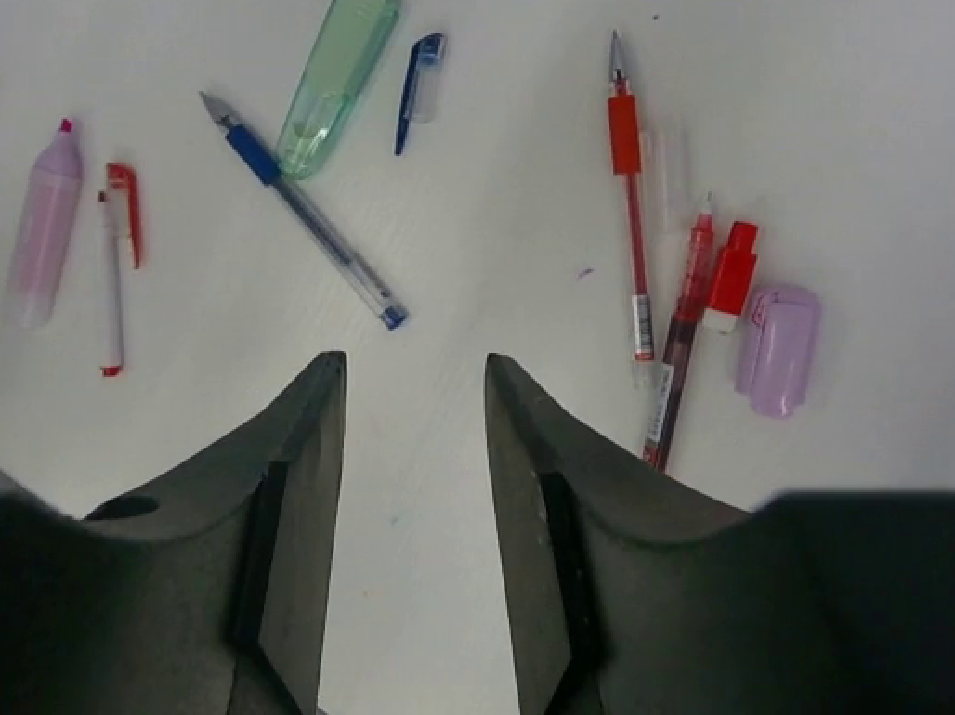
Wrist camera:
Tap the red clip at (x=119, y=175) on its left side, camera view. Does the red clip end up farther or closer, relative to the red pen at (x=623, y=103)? Closer
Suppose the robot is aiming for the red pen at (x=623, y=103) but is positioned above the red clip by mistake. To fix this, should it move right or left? Right
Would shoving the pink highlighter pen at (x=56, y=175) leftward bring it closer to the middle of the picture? No
